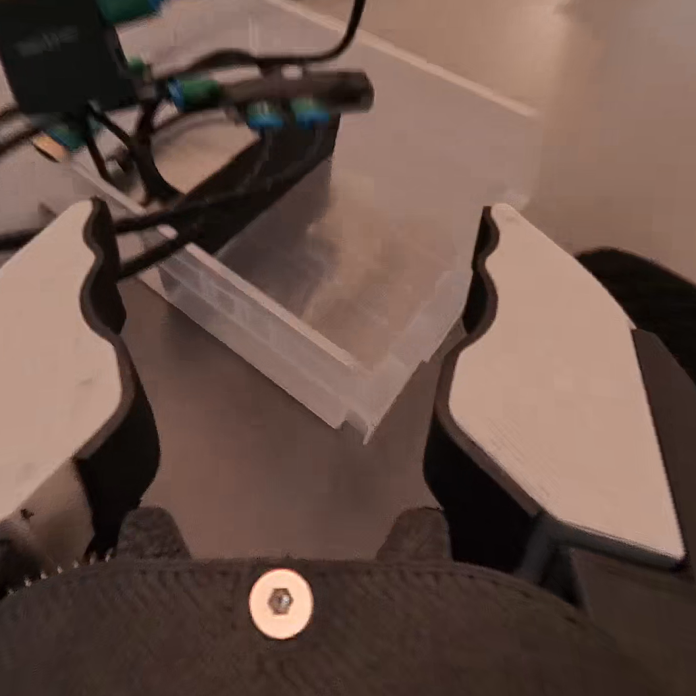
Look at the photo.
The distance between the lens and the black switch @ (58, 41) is 21 cm.
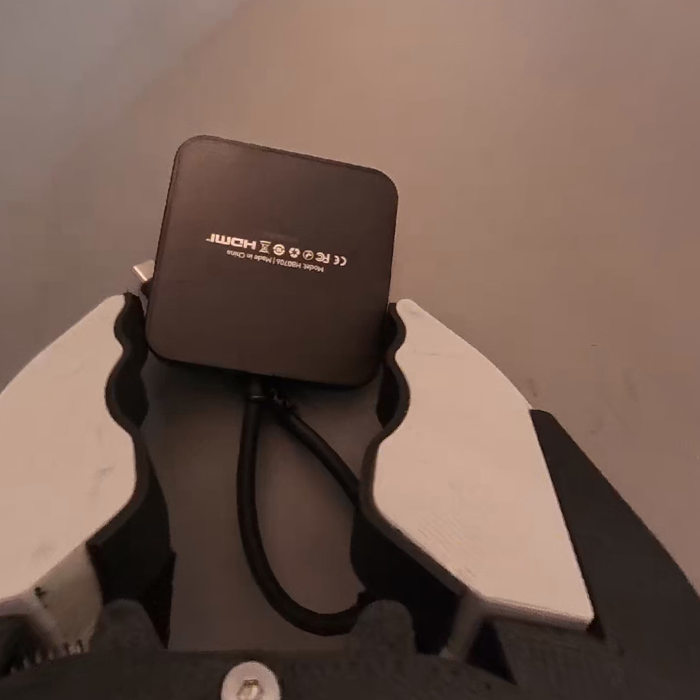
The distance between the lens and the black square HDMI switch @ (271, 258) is 13 cm.
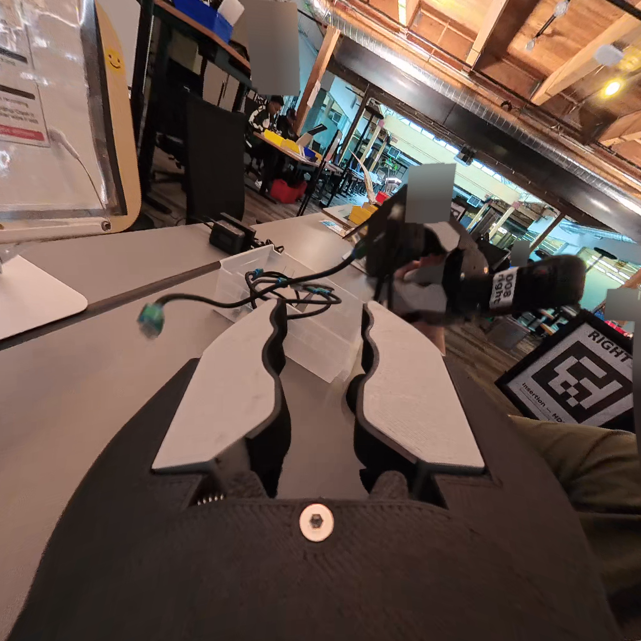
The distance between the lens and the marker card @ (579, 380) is 72 cm.
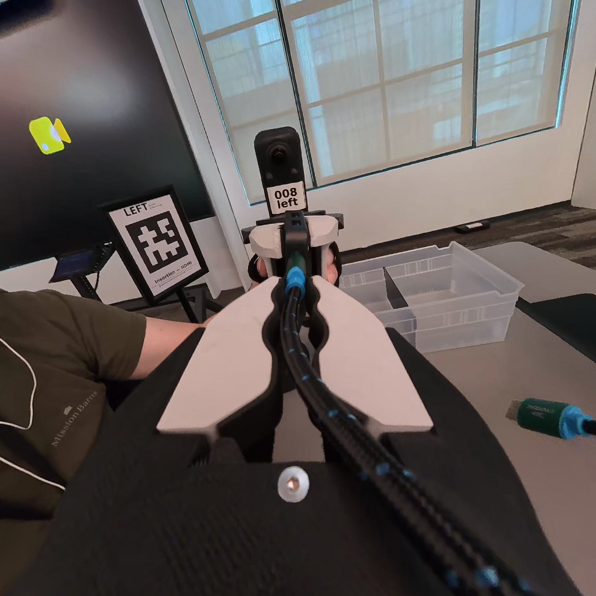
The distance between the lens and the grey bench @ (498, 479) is 5 cm.
